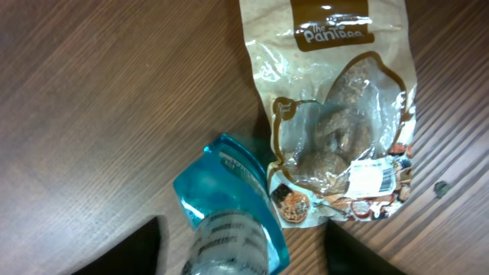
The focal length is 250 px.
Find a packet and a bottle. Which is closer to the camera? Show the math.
Packet: pixel (328, 45), depth ≈ 21.3 cm
Bottle: pixel (219, 186), depth ≈ 12.0 cm
Depths: 12.0 < 21.3
Closer to the camera: bottle
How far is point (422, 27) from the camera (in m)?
0.236
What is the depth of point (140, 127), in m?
0.252
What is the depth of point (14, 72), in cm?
24.8
